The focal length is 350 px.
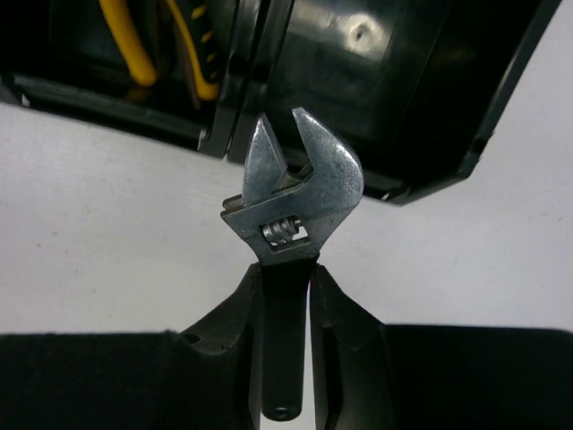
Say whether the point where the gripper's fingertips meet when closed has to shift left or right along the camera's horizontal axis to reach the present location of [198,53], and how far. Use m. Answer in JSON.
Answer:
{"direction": "left", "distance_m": 0.041}

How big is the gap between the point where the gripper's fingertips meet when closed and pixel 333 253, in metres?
0.13

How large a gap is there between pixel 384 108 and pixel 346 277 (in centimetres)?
13.4

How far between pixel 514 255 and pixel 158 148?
0.30 metres

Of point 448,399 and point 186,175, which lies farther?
point 186,175

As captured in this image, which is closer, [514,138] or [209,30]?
[209,30]

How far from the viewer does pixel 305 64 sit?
0.22 m

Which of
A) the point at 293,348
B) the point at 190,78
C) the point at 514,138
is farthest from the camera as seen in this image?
the point at 514,138

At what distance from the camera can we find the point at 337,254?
0.915 feet

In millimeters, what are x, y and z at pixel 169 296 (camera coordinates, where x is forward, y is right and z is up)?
(274, -94, -62)

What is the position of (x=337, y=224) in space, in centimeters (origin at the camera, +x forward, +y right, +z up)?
(12.5, 1.6, -0.2)

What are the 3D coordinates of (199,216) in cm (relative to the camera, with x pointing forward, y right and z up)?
(25.1, -6.5, 0.1)

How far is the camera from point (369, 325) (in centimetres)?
8.1

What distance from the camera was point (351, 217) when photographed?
10.52 inches

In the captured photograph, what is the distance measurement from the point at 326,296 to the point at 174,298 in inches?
7.99

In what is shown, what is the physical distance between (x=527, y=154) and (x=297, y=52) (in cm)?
19.2

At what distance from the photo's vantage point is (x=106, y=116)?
185 mm

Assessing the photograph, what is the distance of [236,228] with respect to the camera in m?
0.12

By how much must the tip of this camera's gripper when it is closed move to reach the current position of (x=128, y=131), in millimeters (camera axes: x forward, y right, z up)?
(45, -88, 71)

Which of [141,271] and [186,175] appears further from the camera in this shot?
[141,271]

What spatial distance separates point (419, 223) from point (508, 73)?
0.14 meters

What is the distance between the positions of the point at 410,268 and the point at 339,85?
0.525 ft

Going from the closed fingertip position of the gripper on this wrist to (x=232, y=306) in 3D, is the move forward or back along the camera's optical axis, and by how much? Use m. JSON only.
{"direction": "back", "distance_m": 0.052}

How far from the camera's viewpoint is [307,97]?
225 millimetres

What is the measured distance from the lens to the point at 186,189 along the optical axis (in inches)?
9.52

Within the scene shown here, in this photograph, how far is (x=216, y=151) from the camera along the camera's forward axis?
19.5 centimetres

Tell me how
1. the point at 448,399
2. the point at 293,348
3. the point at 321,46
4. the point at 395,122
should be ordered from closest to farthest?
1. the point at 448,399
2. the point at 293,348
3. the point at 321,46
4. the point at 395,122
